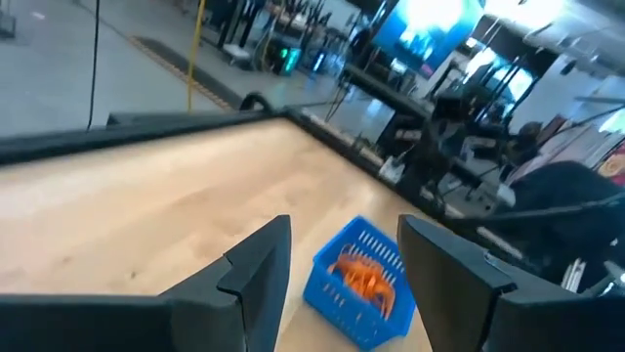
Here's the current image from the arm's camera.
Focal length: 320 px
Only counting the approach direction, the blue basket at pixel (346,309) is forward of the fingertip plane by 15 centimeters.
The lateral offset of the blue basket at pixel (346,309) from the gripper fingertips is 2 centimeters right.
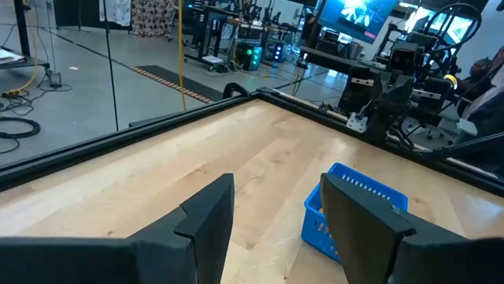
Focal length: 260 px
Only counting the approach direction, the blue basket at pixel (316,235) is forward of the fingertip plane by 15 centimeters.
The lateral offset of the blue basket at pixel (316,235) from the gripper fingertips is 6 centimeters right.
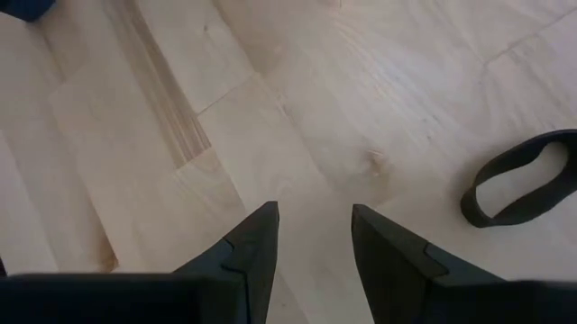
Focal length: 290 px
The lateral offset of the black strip at pixel (542,199) from the gripper fingertips is 10 centimeters right.
